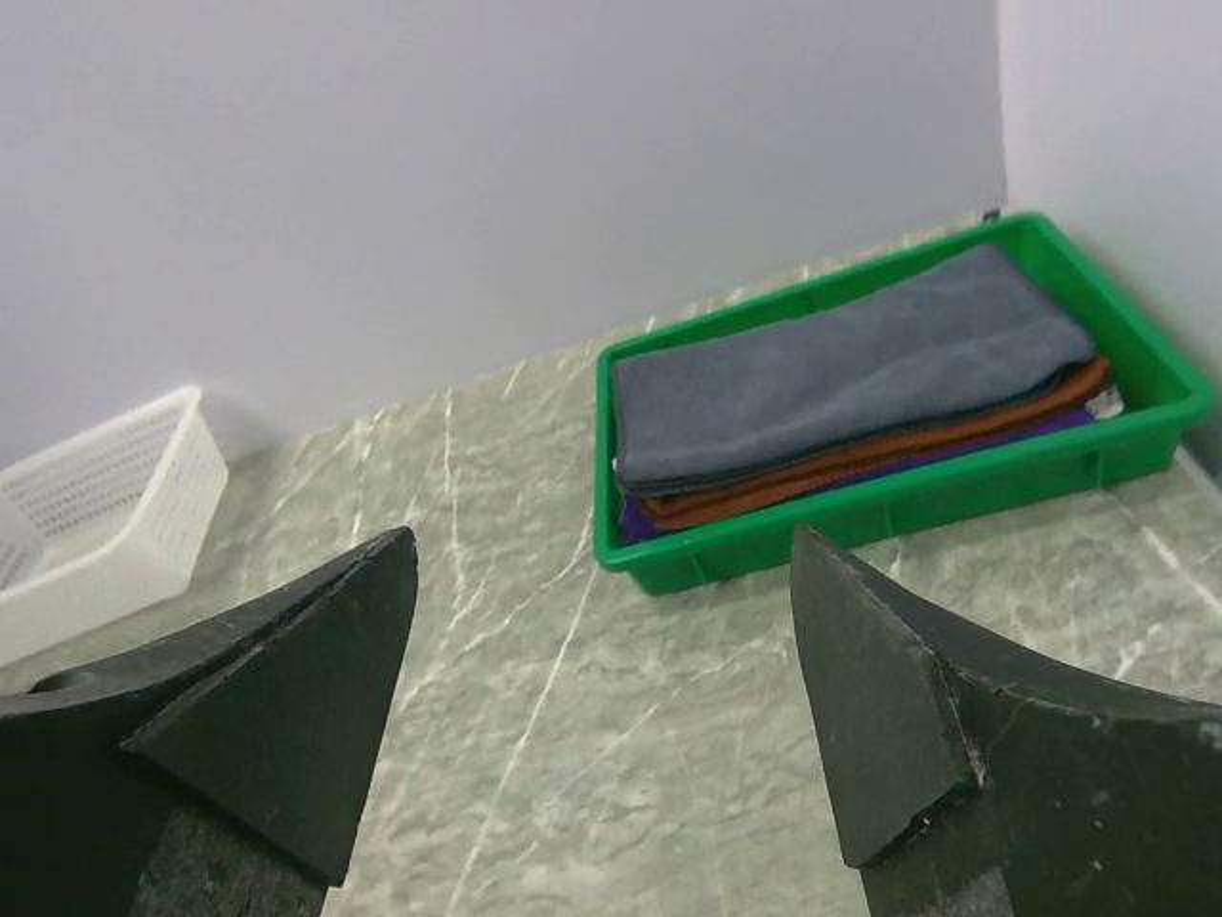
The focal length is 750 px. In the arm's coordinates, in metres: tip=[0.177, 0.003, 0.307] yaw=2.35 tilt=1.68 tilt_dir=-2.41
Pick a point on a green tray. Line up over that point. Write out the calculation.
Green tray: pixel (1169, 396)
Spot straight below the gripper: below the image
Error right in the image ≈ 0.235 m
Error up in the image ≈ 0.240 m
Image right, in the arm's axes = (cos(yaw), sin(yaw)) = (cos(2.35), sin(2.35)) = (-0.703, 0.711)
Image up, in the arm's axes = (-sin(yaw), cos(yaw)) = (-0.711, -0.703)
Move = error right × image right + error up × image up = 0.235 × (-0.703, 0.711) + 0.240 × (-0.711, -0.703) = (-0.336, -0.002) m
Target = tip + move = (0.177, 0.003) + (-0.336, -0.002) = (-0.159, 0.001) m
Distance to move = √((-0.336)² + (-0.002)²) = 0.336 m
Lined up already (within 0.02 m)? 0.336 ≥ 0.02, so no
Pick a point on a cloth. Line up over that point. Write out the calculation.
Cloth: pixel (965, 335)
Spot straight below the gripper: below the image
Error right in the image ≈ 0.147 m
Error up in the image ≈ 0.316 m
Image right, in the arm's axes = (cos(yaw), sin(yaw)) = (cos(2.35), sin(2.35)) = (-0.703, 0.711)
Image up, in the arm's axes = (-sin(yaw), cos(yaw)) = (-0.711, -0.703)
Move = error right × image right + error up × image up = 0.147 × (-0.703, 0.711) + 0.316 × (-0.711, -0.703) = (-0.328, -0.118) m
Target = tip + move = (0.177, 0.003) + (-0.328, -0.118) = (-0.151, -0.115) m
Distance to move = √((-0.328)² + (-0.118)²) = 0.349 m
Lined up already (within 0.02 m)? 0.349 ≥ 0.02, so no
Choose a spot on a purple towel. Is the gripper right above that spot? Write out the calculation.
Purple towel: pixel (638, 530)
Spot straight below the gripper: below the image
Error right in the image ≈ -0.089 m
Error up in the image ≈ 0.231 m
Image right, in the arm's axes = (cos(yaw), sin(yaw)) = (cos(2.35), sin(2.35)) = (-0.703, 0.711)
Image up, in the arm's axes = (-sin(yaw), cos(yaw)) = (-0.711, -0.703)
Move = error right × image right + error up × image up = -0.089 × (-0.703, 0.711) + 0.231 × (-0.711, -0.703) = (-0.102, -0.226) m
Target = tip + move = (0.177, 0.003) + (-0.102, -0.226) = (0.075, -0.223) m
Distance to move = √((-0.102)² + (-0.226)²) = 0.248 m
Lined up (within 0.02 m)? 0.248 ≥ 0.02, so no
